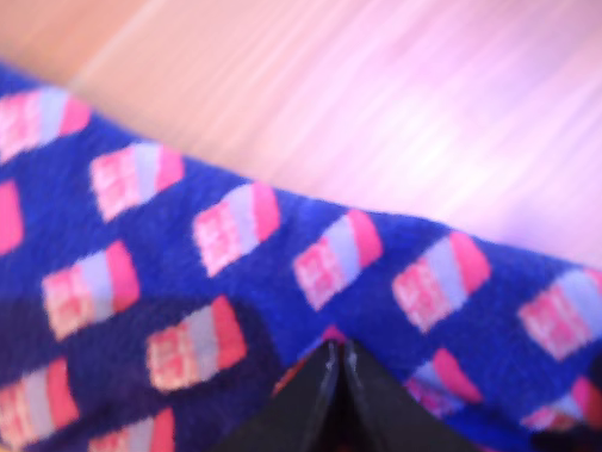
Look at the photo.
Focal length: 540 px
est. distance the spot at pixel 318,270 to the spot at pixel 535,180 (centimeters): 5.9
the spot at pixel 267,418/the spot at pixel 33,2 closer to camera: spot at pixel 267,418
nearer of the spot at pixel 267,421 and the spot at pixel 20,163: spot at pixel 267,421
